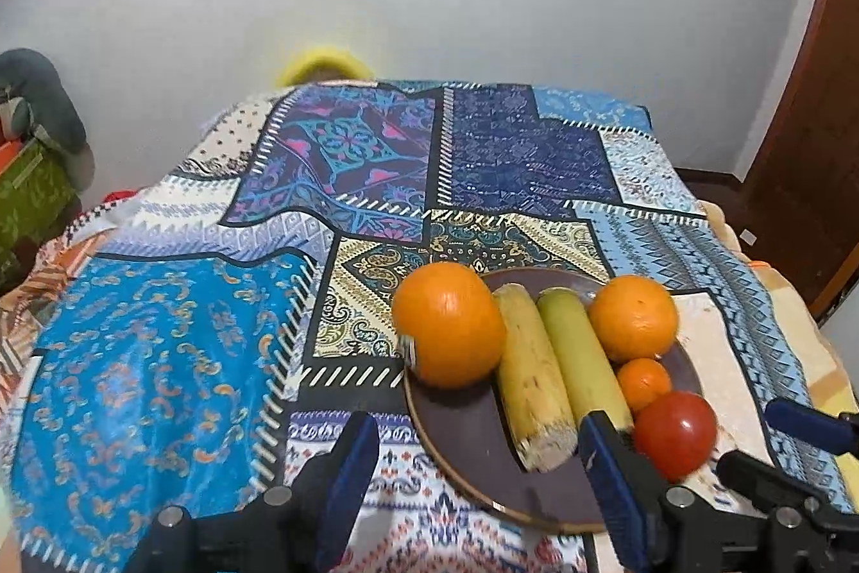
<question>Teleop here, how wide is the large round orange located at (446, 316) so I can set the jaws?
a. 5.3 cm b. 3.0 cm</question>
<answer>a.</answer>
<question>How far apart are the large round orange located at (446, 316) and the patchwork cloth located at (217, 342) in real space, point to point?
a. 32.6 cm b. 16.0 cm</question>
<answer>b.</answer>
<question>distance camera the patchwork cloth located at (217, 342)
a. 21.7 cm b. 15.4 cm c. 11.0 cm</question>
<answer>a.</answer>
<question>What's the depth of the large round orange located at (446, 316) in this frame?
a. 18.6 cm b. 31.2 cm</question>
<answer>a.</answer>
